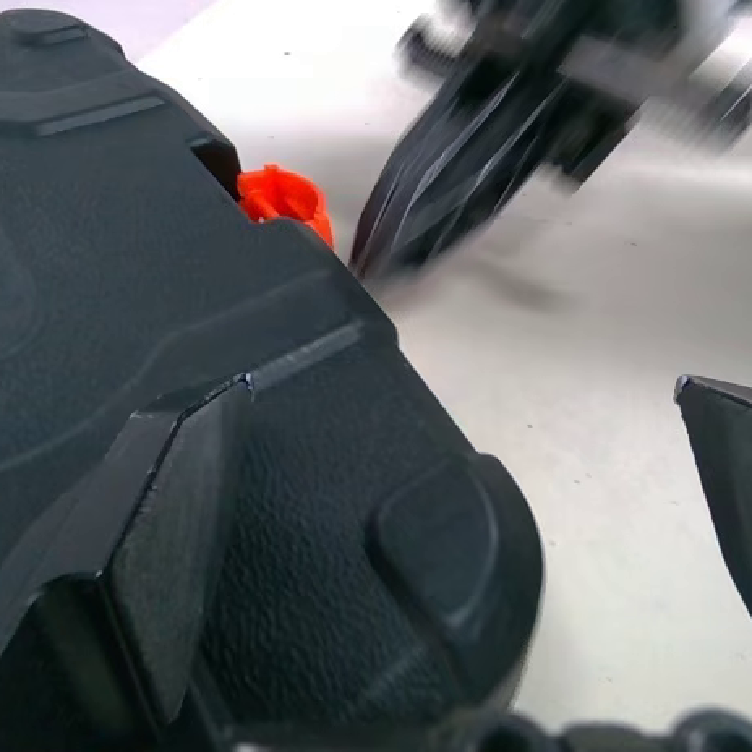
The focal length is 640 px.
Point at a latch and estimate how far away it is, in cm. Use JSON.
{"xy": [284, 196], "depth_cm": 16.5}
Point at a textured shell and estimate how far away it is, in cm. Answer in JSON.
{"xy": [76, 282], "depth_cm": 13.7}
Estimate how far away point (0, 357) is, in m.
0.117
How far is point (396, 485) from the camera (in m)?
0.111
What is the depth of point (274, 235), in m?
0.149
